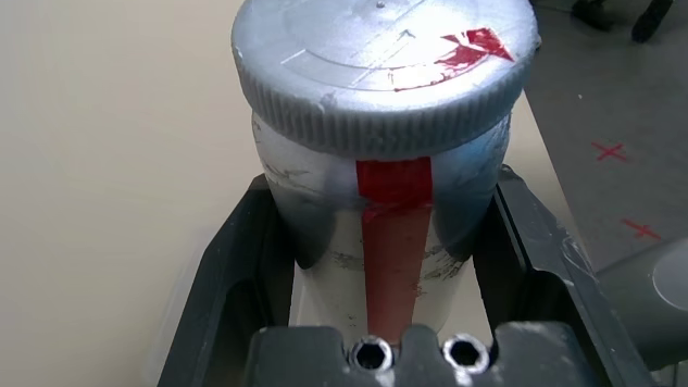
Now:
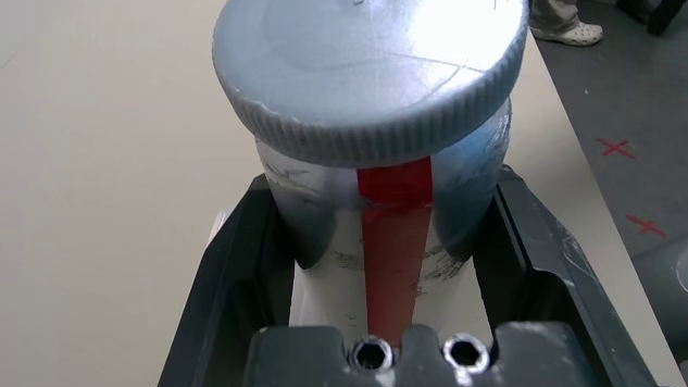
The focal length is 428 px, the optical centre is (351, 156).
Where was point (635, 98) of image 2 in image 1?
[627, 102]
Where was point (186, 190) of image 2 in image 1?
[178, 208]
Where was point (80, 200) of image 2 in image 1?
[76, 220]
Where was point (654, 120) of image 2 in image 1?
[647, 123]
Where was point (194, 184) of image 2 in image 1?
[185, 202]
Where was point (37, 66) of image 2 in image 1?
[34, 90]
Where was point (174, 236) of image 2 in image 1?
[166, 253]
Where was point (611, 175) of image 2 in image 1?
[605, 179]
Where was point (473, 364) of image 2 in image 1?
on the gripper
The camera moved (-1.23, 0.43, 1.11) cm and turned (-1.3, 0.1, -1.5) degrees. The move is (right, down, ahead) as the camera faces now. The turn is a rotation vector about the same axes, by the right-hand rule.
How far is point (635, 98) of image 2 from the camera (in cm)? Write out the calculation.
In image 1: (627, 102)
Lens distortion: small
Corrected for the turn = (627, 102) rotated by (1.3, -0.1, 1.5) degrees = (628, 99)
Parallax in x = 628 - 635 = -7 px, too small to triangulate
Estimated depth ≈ 123.1 cm
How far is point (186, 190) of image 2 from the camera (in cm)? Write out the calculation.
In image 1: (178, 208)
Lens distortion: small
Corrected for the turn = (178, 208) rotated by (1.3, -0.1, 1.5) degrees = (176, 194)
Parallax in x = 176 - 186 = -10 px
Pixels from centre = 176 - 351 = -175 px
Depth = (focal length · move right - pixels from centre · move ahead) / parallax = (428 · (-1.23) - (-175) · 1.11) / (-10) = (-526.44 - (-194.25)) / (-10) = -332.19 / (-10) = 33.2 cm
